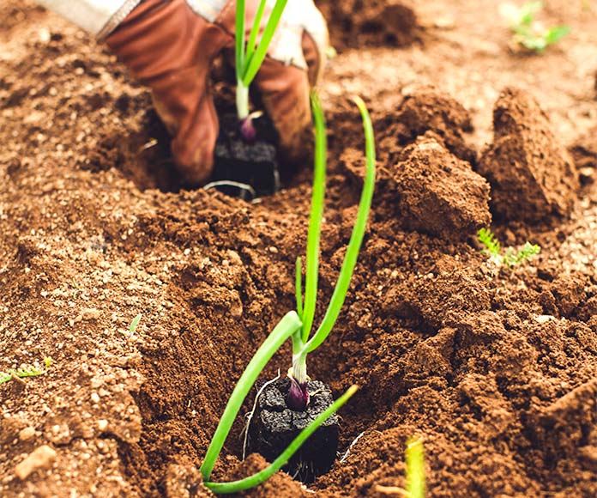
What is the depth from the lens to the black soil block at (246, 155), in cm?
61.8
